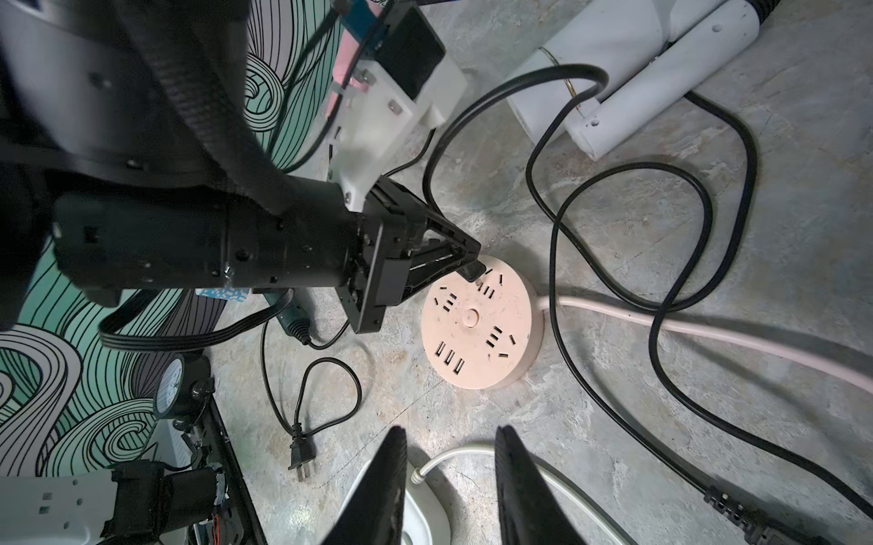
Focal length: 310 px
> The black plug seen at (473, 272): still ahead of the fingertips after they advance 40 centimeters in the direction they face?
No.
> Relative to the gripper, how far over to the left or right is the black plug seen at (473, 272)? A rough figure will do. Reply in plain English.
My estimate is 2 centimeters to the right.
